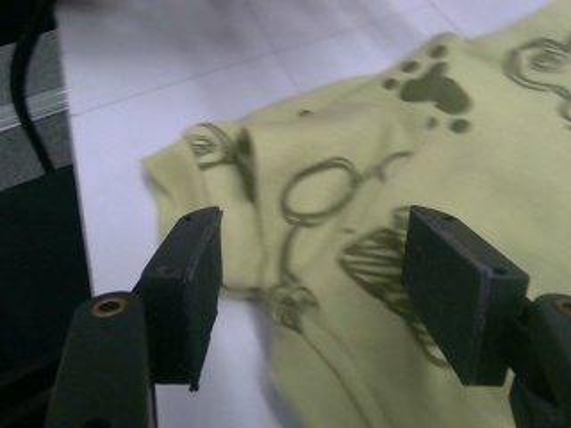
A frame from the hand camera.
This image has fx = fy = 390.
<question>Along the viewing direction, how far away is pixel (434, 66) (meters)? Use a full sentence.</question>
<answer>From the look of it, pixel (434, 66) is 0.162 metres from the camera.</answer>
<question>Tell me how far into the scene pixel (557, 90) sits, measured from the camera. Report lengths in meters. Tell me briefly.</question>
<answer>Pixel (557, 90) is at a depth of 0.152 metres.</answer>
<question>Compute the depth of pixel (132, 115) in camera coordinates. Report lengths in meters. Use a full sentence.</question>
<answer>From the look of it, pixel (132, 115) is 0.186 metres from the camera.</answer>
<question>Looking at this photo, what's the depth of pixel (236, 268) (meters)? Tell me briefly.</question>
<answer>Pixel (236, 268) sits 0.131 metres from the camera.</answer>
